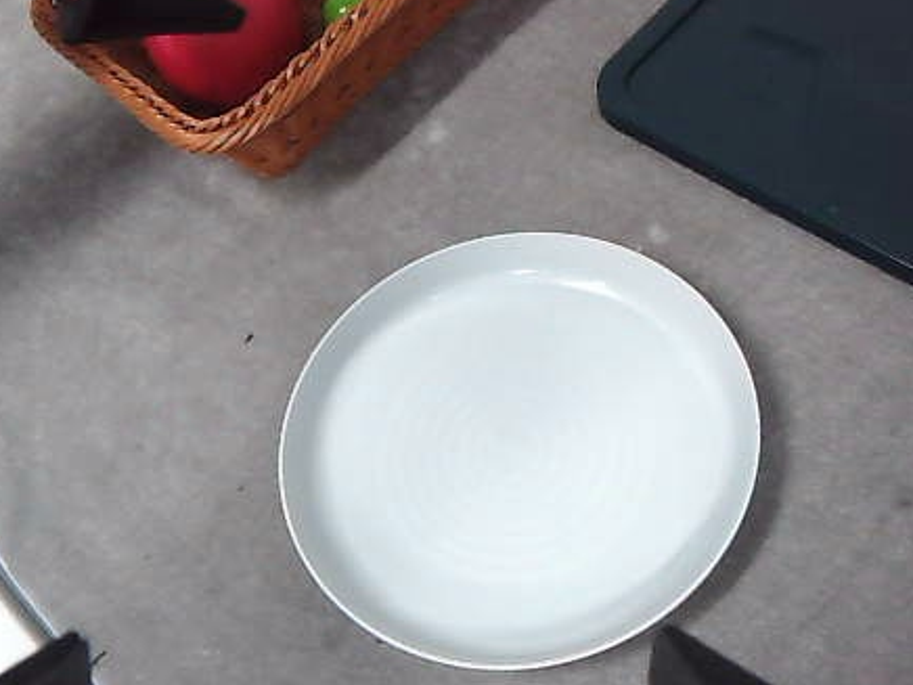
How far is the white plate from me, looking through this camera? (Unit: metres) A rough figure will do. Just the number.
0.38
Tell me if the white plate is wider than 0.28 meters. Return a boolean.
false
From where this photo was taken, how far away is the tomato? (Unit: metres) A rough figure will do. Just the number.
0.45
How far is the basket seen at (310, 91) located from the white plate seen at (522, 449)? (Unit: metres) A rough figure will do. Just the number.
0.19
